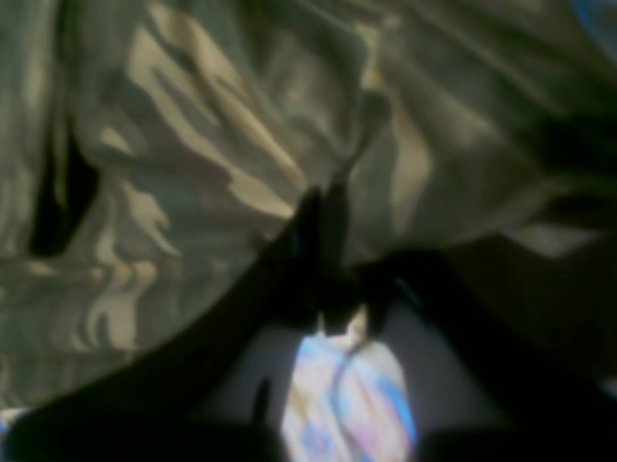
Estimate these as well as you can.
If you measured straight from the surface at <130, 169> to the surface at <274, 156> with a ruler, what would you get? Answer in m. Format: JSON
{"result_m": 0.057}

Distance from camera to the surface at <226, 185>: does it exceed 0.08 m? Format: JSON
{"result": true}

What is the true 3D distance from the surface at <226, 185> to the surface at <240, 189>? Answer in m. Format: JSON
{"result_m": 0.005}

depth from camera for the surface at <240, 189>
Answer in m. Format: JSON
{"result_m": 0.123}

